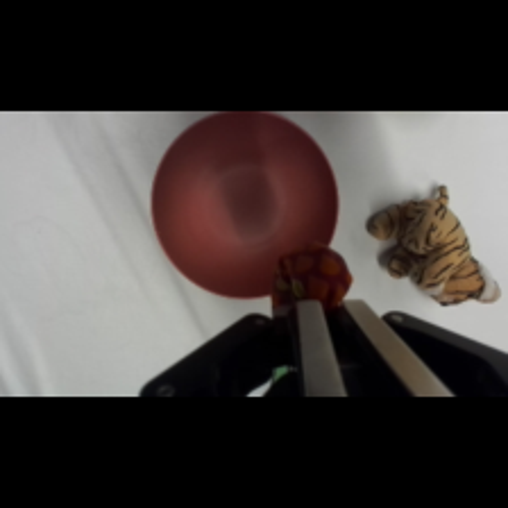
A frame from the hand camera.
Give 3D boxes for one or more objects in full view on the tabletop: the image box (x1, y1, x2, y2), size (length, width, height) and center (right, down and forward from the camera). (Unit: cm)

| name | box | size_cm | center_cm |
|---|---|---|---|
| tiger plush toy | [367, 186, 501, 306] | [12.4, 8.5, 7.5] | [18.9, 0.4, 28.8] |

